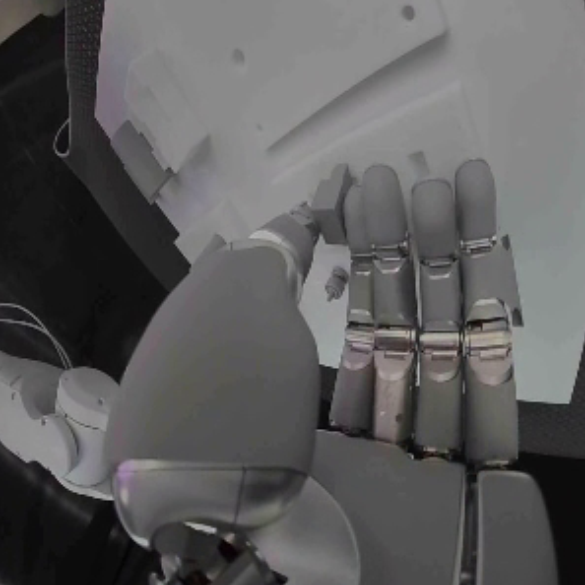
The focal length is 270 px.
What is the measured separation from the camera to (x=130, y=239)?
465 mm

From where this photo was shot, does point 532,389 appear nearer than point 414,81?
No

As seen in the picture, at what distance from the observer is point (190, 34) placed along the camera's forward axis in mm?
122

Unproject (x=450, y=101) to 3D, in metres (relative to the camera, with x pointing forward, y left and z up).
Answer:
(0.078, -0.057, 0.057)

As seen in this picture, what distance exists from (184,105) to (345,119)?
0.115 meters

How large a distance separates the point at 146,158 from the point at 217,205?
0.247 ft

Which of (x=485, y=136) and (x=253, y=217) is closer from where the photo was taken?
(x=485, y=136)

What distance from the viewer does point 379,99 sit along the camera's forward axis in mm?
100

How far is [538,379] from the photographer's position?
14.2 cm

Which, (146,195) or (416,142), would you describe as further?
(146,195)

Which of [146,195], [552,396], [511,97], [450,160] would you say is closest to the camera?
[511,97]

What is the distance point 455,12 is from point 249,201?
163 mm

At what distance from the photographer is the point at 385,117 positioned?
0.099 meters

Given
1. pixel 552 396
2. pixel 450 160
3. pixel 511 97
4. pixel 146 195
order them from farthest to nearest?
1. pixel 146 195
2. pixel 552 396
3. pixel 450 160
4. pixel 511 97

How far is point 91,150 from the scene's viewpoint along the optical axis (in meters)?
0.336

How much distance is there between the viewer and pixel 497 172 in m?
0.088

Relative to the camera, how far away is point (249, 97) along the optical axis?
12.8 centimetres

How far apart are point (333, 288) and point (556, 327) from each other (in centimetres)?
15.1

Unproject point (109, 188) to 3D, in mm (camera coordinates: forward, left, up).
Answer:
(377, 306, 133)

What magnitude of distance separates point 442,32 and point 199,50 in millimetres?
128

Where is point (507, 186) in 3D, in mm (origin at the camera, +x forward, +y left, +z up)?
(88, -91, 37)

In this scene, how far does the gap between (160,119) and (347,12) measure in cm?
14.5

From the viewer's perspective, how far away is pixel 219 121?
15.8 centimetres
